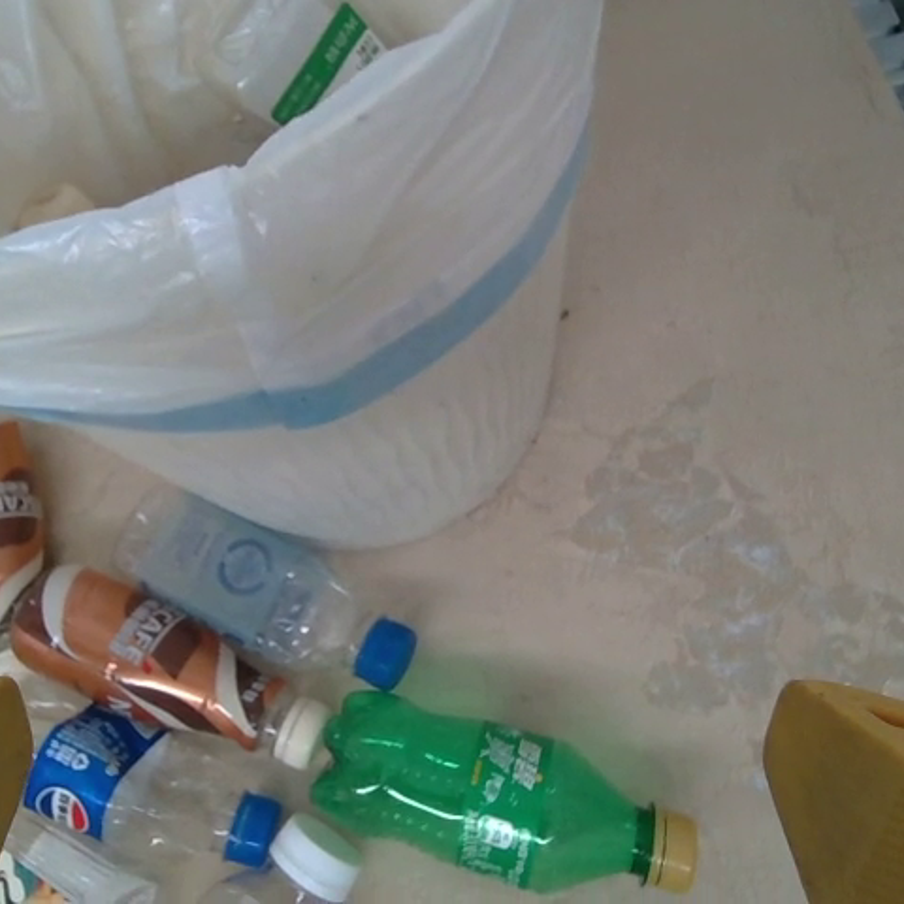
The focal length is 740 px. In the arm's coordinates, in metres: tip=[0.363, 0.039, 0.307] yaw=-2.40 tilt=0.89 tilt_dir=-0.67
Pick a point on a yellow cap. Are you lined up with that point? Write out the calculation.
Yellow cap: pixel (673, 857)
Going straight down, the gripper lands at: (510, 749)
Gap right in the picture ≈ 0.061 m
Gap up in the picture ≈ -0.040 m
Picture right, in the arm's axes = (cos(yaw), sin(yaw)) = (cos(-2.40), sin(-2.40)) = (-0.737, -0.675)
Picture up, in the arm's axes = (-sin(yaw), cos(yaw)) = (0.675, -0.737)
Move = gap right * picture right + gap up * picture up = 0.061 * (-0.737, -0.675) + (-0.040) * (0.675, -0.737) = (-0.072, -0.012) m
Target = tip + move = (0.363, 0.039) + (-0.072, -0.012) = (0.291, 0.027) m
Distance to move = sqrt((-0.072)^2 + (-0.012)^2) = 0.073 m
Lined up (within 0.02 m)? 0.073 >= 0.02, so no
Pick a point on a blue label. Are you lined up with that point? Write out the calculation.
Blue label: pixel (87, 754)
Going straight down, the gripper lands at: (510, 749)
Gap right in the picture ≈ -0.192 m
Gap up in the picture ≈ -0.003 m
Picture right, in the arm's axes = (cos(yaw), sin(yaw)) = (cos(-2.40), sin(-2.40)) = (-0.737, -0.675)
Picture up, in the arm's axes = (-sin(yaw), cos(yaw)) = (0.675, -0.737)
Move = gap right * picture right + gap up * picture up = -0.192 * (-0.737, -0.675) + (-0.003) * (0.675, -0.737) = (0.139, 0.132) m
Target = tip + move = (0.363, 0.039) + (0.139, 0.132) = (0.502, 0.171) m
Distance to move = sqrt(0.139^2 + 0.132^2) = 0.192 m
Lined up (within 0.02 m)? 0.192 >= 0.02, so no
